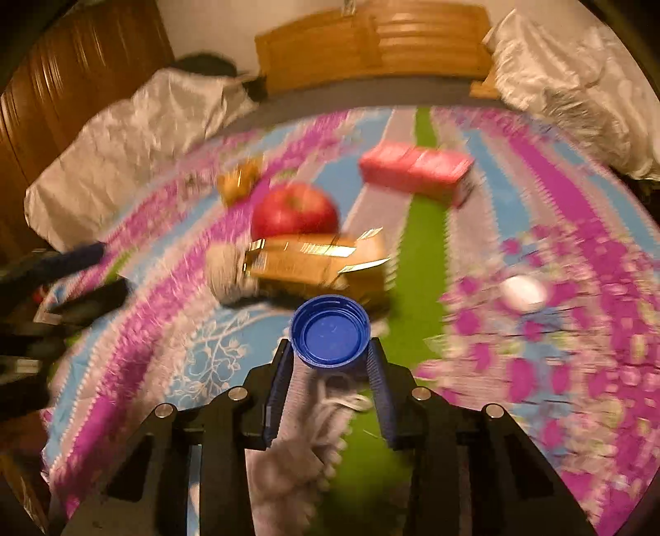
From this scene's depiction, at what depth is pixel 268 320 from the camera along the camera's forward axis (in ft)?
0.589

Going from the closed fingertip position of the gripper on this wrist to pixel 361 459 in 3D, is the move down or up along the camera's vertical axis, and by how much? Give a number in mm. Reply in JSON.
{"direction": "down", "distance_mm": 54}

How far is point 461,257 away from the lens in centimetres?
18.2

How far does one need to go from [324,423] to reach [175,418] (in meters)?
0.084

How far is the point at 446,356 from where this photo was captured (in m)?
0.132

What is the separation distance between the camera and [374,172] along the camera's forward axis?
26.8 centimetres

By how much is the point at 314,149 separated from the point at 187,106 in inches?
50.21

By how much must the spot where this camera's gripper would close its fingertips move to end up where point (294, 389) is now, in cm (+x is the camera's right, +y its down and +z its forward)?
(-2.2, 2.7, 1.1)

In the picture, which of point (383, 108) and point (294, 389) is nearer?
point (294, 389)

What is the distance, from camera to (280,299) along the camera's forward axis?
190 millimetres

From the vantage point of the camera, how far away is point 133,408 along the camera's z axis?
146 millimetres

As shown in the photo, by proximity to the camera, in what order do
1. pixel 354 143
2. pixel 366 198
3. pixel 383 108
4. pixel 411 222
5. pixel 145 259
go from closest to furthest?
1. pixel 411 222
2. pixel 366 198
3. pixel 145 259
4. pixel 354 143
5. pixel 383 108

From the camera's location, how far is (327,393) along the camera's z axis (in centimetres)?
13.5

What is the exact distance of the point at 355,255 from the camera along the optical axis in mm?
134

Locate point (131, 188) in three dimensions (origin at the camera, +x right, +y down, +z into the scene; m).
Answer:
(-0.993, -0.466, 0.916)

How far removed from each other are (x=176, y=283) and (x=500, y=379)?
0.297 m

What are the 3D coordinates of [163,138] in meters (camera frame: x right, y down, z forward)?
(-0.929, -0.799, 1.022)

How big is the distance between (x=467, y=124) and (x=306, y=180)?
381 mm

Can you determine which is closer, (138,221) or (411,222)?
(411,222)

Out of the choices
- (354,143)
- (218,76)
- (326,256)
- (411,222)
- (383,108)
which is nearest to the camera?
(326,256)

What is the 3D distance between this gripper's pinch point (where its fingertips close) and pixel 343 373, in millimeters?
22

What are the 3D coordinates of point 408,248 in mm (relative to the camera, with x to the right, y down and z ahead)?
(65, -28, 204)

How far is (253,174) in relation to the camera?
1.197 feet

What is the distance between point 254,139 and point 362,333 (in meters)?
0.678

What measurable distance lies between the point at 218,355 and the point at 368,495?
137 millimetres

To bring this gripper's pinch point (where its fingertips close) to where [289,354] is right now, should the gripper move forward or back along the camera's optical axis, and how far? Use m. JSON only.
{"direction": "back", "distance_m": 0.020}
